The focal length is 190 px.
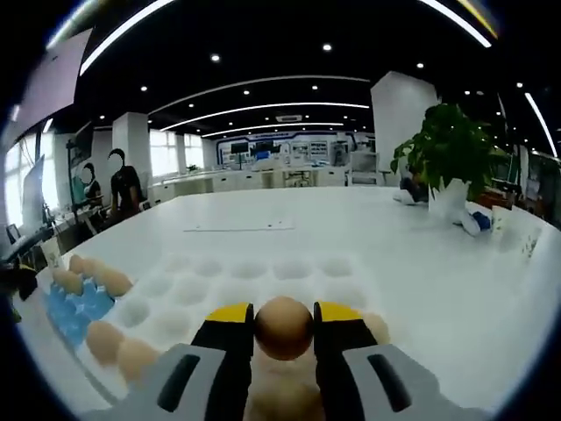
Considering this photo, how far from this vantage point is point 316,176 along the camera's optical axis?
2738 mm

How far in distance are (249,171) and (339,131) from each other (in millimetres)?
3979

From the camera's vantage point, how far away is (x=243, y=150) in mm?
5282

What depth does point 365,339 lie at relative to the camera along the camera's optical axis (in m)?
0.061

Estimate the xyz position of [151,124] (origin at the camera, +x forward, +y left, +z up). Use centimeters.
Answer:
(392.9, 392.8, 277.8)

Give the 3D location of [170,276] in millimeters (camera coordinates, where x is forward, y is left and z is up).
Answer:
(197, 145, -76)

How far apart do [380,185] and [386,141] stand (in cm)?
116.5

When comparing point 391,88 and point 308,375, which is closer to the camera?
point 308,375

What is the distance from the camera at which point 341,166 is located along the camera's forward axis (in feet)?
10.116

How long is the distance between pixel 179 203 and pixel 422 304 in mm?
981

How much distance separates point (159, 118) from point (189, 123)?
3.750ft

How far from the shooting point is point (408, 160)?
47.8 centimetres

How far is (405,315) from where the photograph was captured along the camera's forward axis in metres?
0.150

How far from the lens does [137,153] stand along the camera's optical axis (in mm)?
3111

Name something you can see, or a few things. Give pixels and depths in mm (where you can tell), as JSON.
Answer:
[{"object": "blue egg tray", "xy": [74, 310]}, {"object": "white tray", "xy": [263, 280], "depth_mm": 202}, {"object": "potted plant", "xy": [450, 157]}]

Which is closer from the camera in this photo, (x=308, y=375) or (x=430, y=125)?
(x=308, y=375)

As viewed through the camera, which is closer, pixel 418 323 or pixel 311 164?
pixel 418 323

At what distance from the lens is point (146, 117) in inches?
125.48
